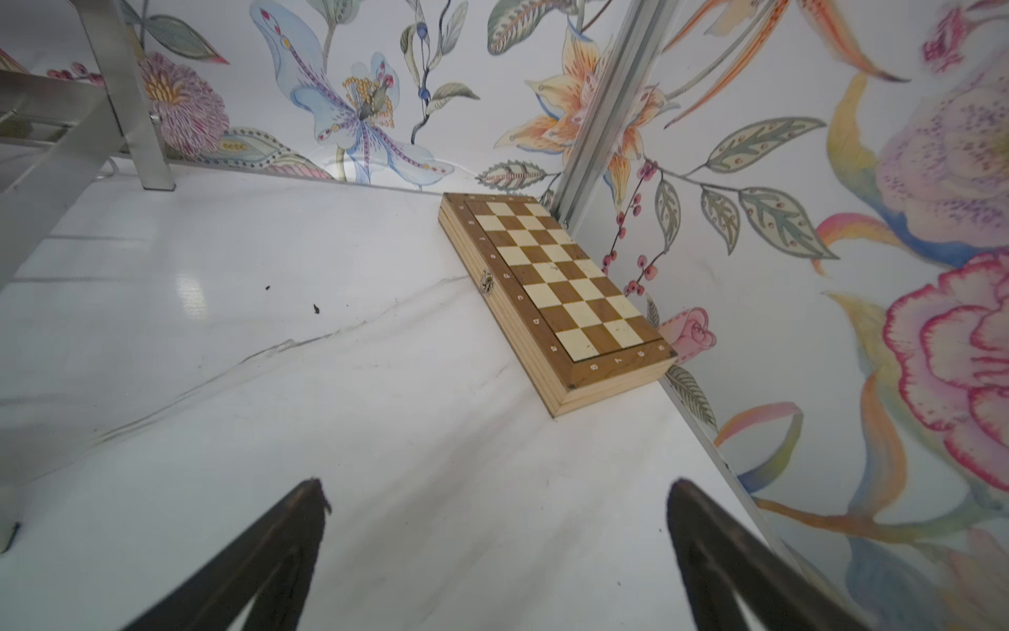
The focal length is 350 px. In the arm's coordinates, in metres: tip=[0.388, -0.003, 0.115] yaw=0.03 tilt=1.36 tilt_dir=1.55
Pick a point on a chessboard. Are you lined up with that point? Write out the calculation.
Chessboard: pixel (576, 329)
Going straight down, the gripper lands at: (426, 608)
Offset right in the picture ≈ 0.090 m
Offset up in the picture ≈ 0.158 m
Picture right, in the arm's axes = (cos(yaw), sin(yaw)) = (cos(0.03), sin(0.03)) = (1.000, 0.030)
Picture up, in the arm's axes = (-sin(yaw), cos(yaw)) = (-0.030, 1.000)
Move = offset right · picture right + offset up · picture up = 0.090 · (1.000, 0.030) + 0.158 · (-0.030, 1.000) = (0.085, 0.161) m
New position = tip + move = (0.388, -0.003) + (0.085, 0.161) = (0.473, 0.158) m
Length of the move = √(0.085² + 0.161²) = 0.182 m
Lined up (within 0.02 m)? 0.182 ≥ 0.02, so no
